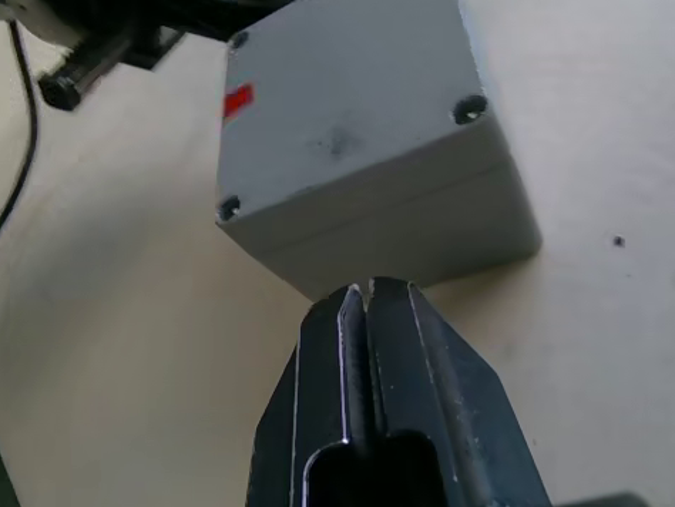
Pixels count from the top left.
Prompt: How far is the side wall @ (x=400, y=227) from where the picture was taken? Measure in cm.
Response: about 15.1 cm

Prompt: Would you say the point at (x=530, y=239) or the lid @ (x=343, y=120) is farther from the camera?
Response: the point at (x=530, y=239)

Prompt: The point at (x=566, y=489): more than 30 cm from the lens or not?
Response: no

Prompt: Please determine whether the point at (x=376, y=405) is closer to the camera than the point at (x=624, y=416).
Response: yes

Prompt: What's the distance from my viewpoint to the point at (x=601, y=241)? Measure in cm.
Response: about 16.0 cm

Prompt: The point at (x=577, y=479) is how far from the camera? Measure in cm.
Response: about 13.5 cm

